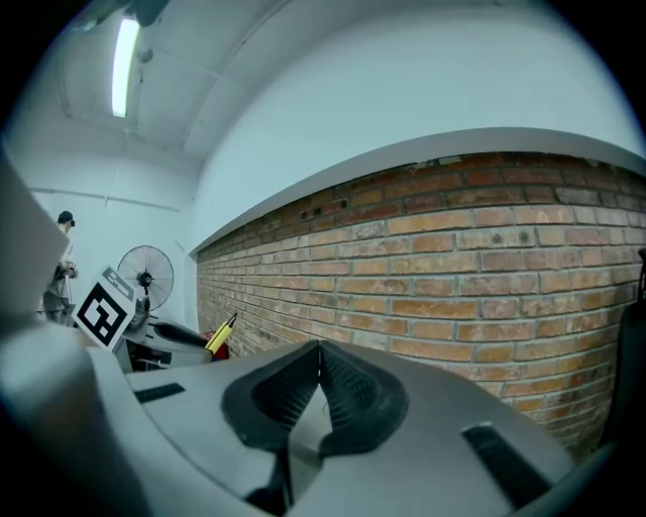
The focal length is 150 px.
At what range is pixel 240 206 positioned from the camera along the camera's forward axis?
0.71 meters

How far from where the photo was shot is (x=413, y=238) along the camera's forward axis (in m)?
0.38

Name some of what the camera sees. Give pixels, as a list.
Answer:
- fan [145,278]

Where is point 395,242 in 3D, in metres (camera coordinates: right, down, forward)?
(0.206, -0.050, 0.411)

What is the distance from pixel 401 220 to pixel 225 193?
1.08 metres

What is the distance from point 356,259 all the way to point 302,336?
38.5cm

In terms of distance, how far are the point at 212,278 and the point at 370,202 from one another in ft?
5.14

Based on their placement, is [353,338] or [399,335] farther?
[353,338]

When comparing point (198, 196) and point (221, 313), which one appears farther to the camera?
point (198, 196)

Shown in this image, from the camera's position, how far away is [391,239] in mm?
418

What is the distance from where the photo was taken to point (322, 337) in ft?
1.72

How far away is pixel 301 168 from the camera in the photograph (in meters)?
0.46

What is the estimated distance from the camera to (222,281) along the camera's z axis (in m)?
1.14

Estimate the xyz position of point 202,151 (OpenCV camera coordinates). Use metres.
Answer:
(-1.973, -1.777, 1.787)

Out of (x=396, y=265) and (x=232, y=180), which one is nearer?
(x=396, y=265)

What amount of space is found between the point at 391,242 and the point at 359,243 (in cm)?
9.9

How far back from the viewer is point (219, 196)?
0.98 m

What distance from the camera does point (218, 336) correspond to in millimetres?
193
